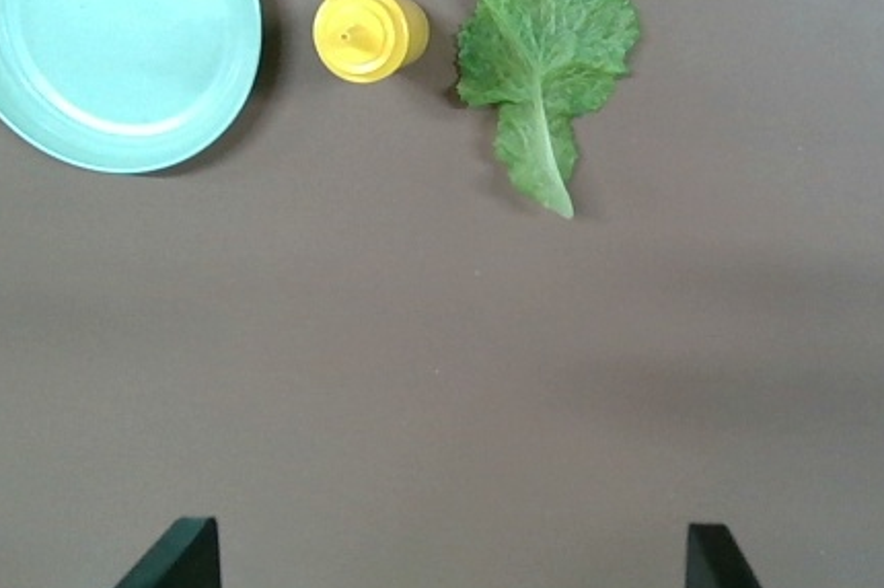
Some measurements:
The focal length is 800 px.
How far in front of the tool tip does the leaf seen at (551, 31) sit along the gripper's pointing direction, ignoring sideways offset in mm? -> ~372 millimetres
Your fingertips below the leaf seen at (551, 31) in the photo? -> Yes
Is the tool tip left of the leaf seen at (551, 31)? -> Yes
